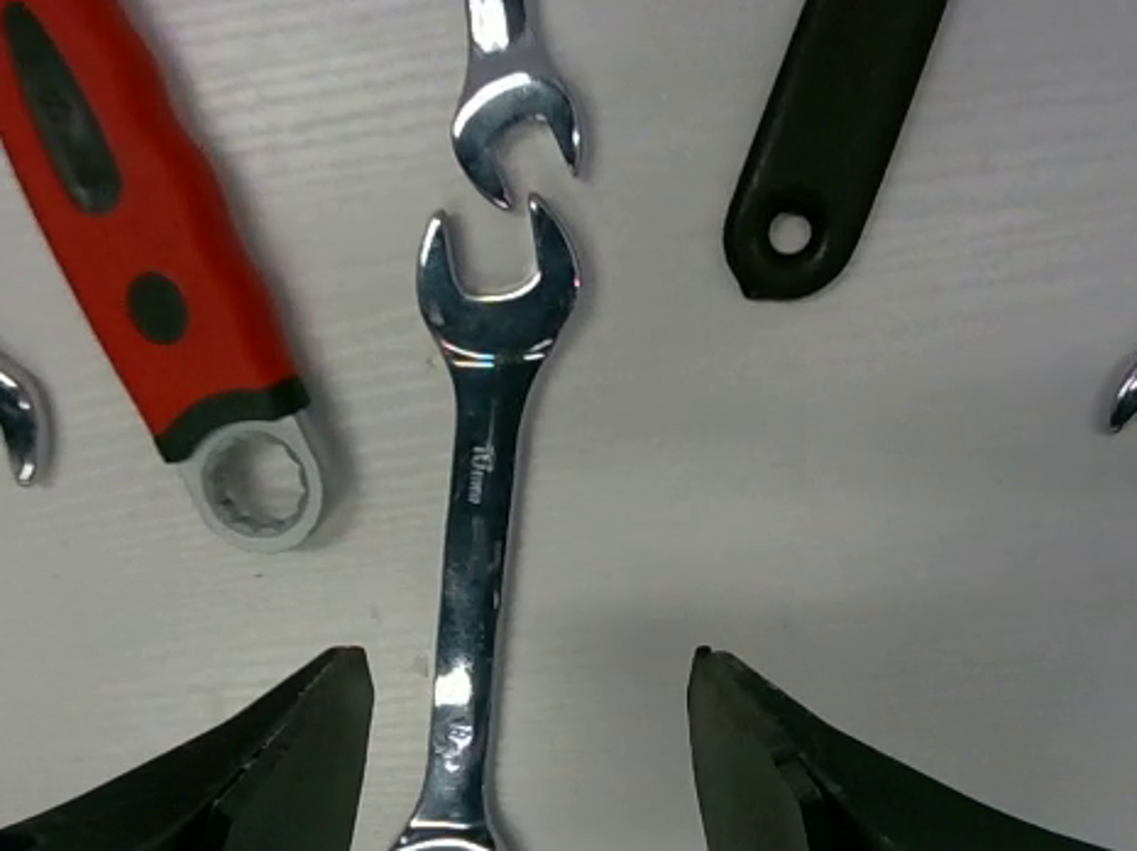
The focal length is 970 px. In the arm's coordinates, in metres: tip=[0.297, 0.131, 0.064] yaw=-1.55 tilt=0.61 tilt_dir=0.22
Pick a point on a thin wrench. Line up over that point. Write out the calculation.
Thin wrench: at (497, 338)
Going straight down, the gripper lands at: (567, 567)
Offset right in the image ≈ -0.013 m
Offset up in the image ≈ 0.047 m
Image right, in the arm's axes = (cos(yaw), sin(yaw)) = (cos(-1.55), sin(-1.55)) = (0.021, -1.000)
Image up, in the arm's axes = (-sin(yaw), cos(yaw)) = (1.000, 0.021)
Move = offset right × image right + offset up × image up = -0.013 × (0.021, -1.000) + 0.047 × (1.000, 0.021) = (0.047, 0.014) m
New position = tip + move = (0.297, 0.131) + (0.047, 0.014) = (0.344, 0.145) m
Length of the move = √(0.047² + 0.014²) = 0.049 m
Lined up before the move (within 0.02 m)? 0.049 ≥ 0.02, so no
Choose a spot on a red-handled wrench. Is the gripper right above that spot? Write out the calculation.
Red-handled wrench: at (128, 204)
Going straight down, the gripper lands at: (567, 567)
Offset right in the image ≈ -0.080 m
Offset up in the image ≈ 0.074 m
Image right, in the arm's axes = (cos(yaw), sin(yaw)) = (cos(-1.55), sin(-1.55)) = (0.021, -1.000)
Image up, in the arm's axes = (-sin(yaw), cos(yaw)) = (1.000, 0.021)
Move = offset right × image right + offset up × image up = -0.080 × (0.021, -1.000) + 0.074 × (1.000, 0.021) = (0.072, 0.082) m
New position = tip + move = (0.297, 0.131) + (0.072, 0.082) = (0.369, 0.213) m
Length of the move = √(0.072² + 0.082²) = 0.109 m
Lined up (within 0.02 m)? 0.109 ≥ 0.02, so no
